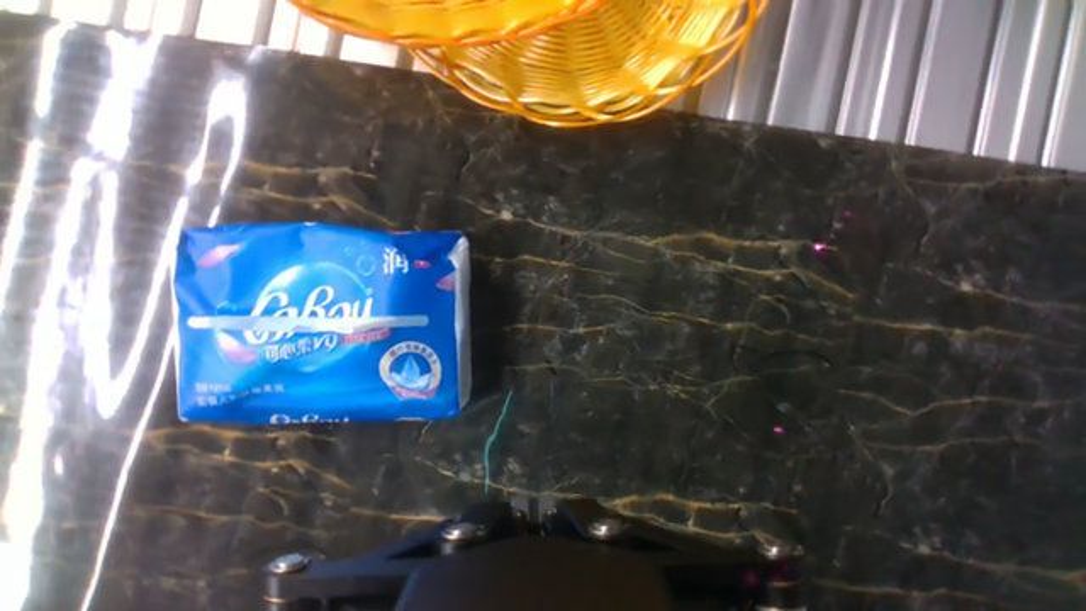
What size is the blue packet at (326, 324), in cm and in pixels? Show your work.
True size ≈ 14.1 cm
Edge pixels: (177, 324), (467, 324)
Size in pixels = 467 - 177 = 290 px
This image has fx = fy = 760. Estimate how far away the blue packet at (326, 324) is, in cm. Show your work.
Distance from the camera = focal length * true size / size in pixels = 760 * 14.1 / 290 = 37.0 cm
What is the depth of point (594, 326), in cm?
42.7
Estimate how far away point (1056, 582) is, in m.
0.429
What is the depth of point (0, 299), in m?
0.422
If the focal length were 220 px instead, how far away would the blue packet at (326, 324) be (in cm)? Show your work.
Distance from the camera = focal length * true size / size in pixels = 220 * 14.1 / 290 = 10.7 cm
